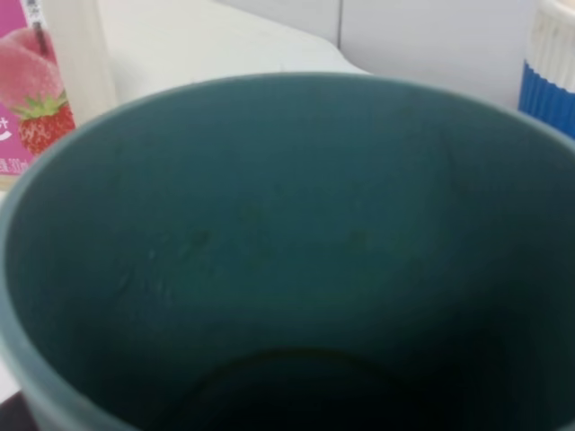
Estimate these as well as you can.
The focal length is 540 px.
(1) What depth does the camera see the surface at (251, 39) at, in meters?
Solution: Depth: 0.38 meters.
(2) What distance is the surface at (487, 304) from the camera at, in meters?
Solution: 0.11 meters.
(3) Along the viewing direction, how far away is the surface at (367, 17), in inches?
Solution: About 14 inches from the camera.
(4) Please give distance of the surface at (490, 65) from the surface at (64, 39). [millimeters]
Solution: About 228 millimeters apart.
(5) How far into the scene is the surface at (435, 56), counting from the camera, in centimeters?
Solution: Depth: 33 centimeters.
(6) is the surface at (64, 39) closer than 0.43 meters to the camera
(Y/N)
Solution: Y
